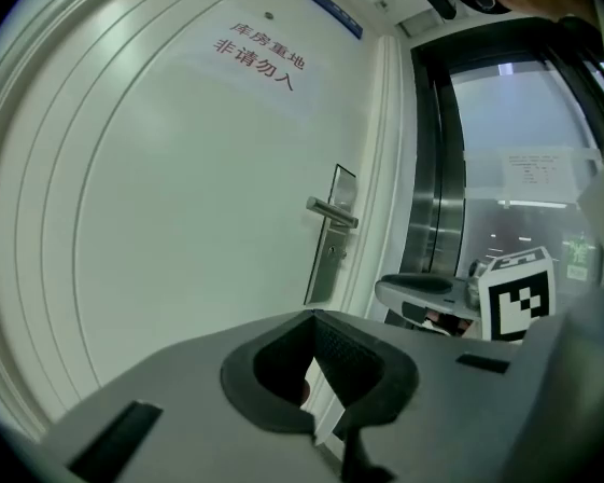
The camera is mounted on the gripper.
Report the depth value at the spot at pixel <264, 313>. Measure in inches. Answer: 12.1 in from the camera.
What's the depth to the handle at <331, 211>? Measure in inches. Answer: Somewhere near 11.0 in.
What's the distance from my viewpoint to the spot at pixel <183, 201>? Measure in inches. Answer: Maybe 8.2 in.
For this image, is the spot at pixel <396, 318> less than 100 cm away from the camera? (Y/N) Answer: Y
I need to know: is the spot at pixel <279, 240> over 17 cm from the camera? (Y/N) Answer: Y
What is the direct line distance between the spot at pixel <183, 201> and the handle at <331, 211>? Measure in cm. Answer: Estimated: 23.9 cm.
